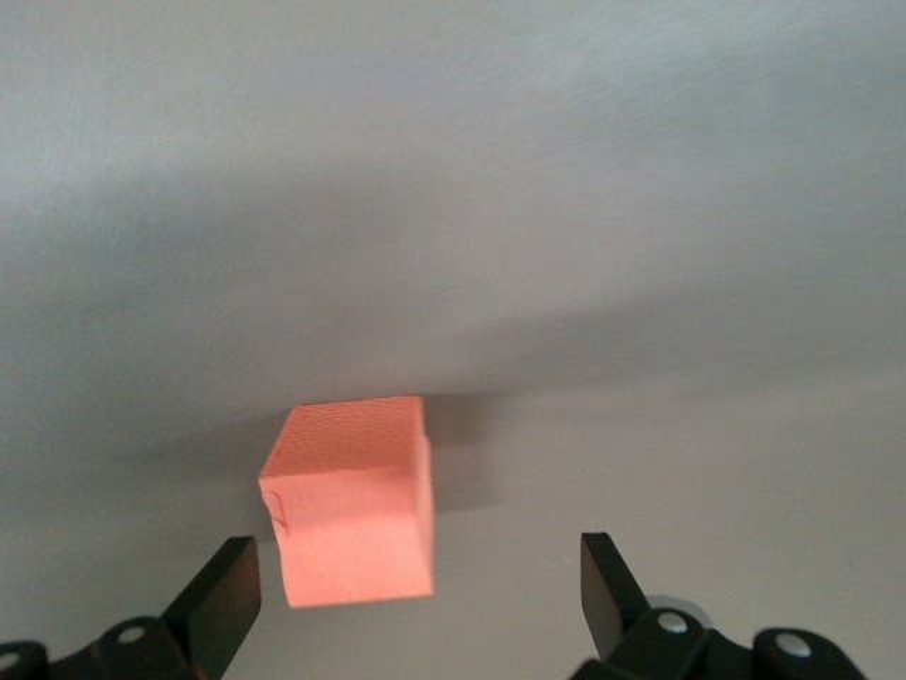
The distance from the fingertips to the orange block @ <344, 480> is 4.3 centimeters.
